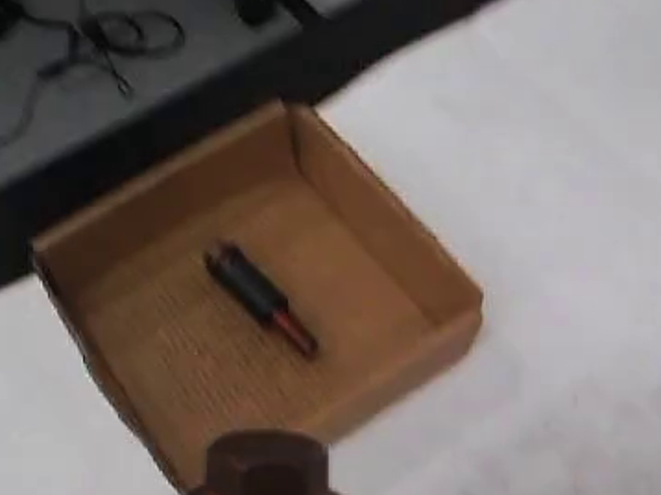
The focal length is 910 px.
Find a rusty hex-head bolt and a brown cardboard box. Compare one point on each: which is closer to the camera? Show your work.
Rusty hex-head bolt: pixel (266, 471), depth: about 10.8 cm
Brown cardboard box: pixel (372, 385), depth: about 38.9 cm
Depths: 10.8 < 38.9
Closer to the camera: rusty hex-head bolt
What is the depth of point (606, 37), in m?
0.525
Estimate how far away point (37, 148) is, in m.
1.461
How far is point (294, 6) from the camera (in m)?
1.544
